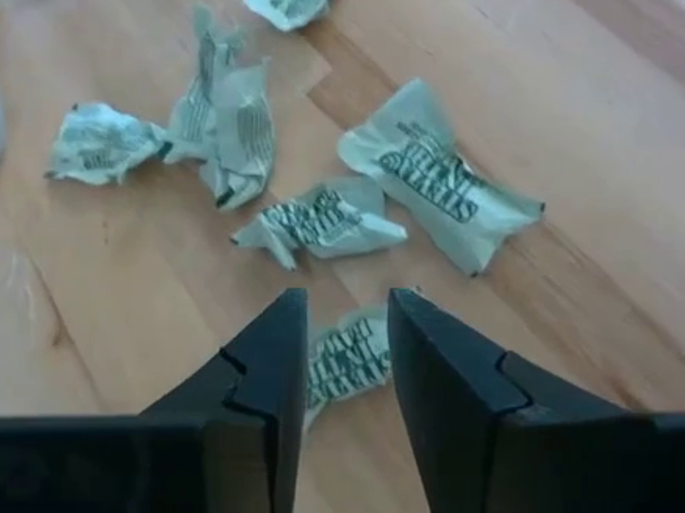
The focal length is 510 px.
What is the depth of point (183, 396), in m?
0.063
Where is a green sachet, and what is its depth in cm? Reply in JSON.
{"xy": [398, 150], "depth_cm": 15.6}
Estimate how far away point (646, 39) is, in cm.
15.1
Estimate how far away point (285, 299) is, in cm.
10.0
